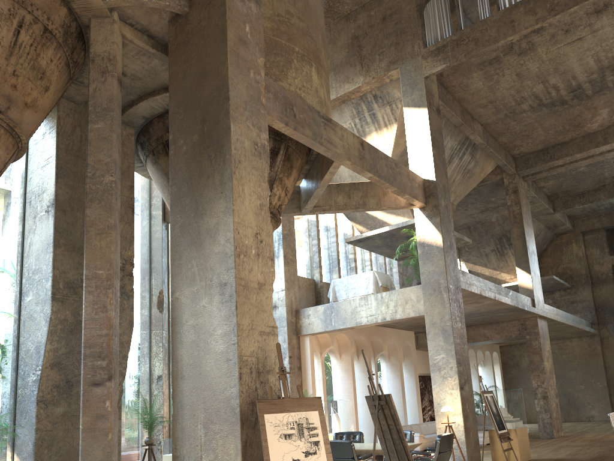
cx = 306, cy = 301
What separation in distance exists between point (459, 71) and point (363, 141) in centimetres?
492

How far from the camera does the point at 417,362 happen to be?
18.8 meters

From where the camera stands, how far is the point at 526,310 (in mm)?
15689

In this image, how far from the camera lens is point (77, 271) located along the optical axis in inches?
310

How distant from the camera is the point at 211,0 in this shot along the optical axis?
6282mm

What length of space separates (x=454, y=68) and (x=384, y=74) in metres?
1.71

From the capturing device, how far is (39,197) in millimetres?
8119

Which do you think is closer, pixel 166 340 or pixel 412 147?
pixel 166 340

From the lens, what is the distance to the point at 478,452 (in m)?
11.1

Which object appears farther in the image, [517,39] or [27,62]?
[517,39]

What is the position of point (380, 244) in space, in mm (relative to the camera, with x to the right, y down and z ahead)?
(2252, -1753, 16156)

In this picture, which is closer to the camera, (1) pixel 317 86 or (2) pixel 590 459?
(1) pixel 317 86

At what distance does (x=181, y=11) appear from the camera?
21.5 ft

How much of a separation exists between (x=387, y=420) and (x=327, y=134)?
5032 mm

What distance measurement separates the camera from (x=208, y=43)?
6.22 meters

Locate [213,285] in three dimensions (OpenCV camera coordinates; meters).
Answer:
(-1.01, -0.18, 5.68)

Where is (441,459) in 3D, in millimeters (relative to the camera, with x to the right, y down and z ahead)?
(2096, 2463, 8240)

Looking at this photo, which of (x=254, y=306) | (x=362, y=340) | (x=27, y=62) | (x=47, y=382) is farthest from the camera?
(x=362, y=340)

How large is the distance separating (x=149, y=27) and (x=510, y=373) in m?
24.0

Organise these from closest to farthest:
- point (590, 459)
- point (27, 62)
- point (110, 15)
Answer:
point (27, 62), point (110, 15), point (590, 459)

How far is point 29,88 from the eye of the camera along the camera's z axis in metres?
6.25

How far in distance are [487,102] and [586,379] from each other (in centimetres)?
1532

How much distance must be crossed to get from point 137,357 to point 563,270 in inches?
1306
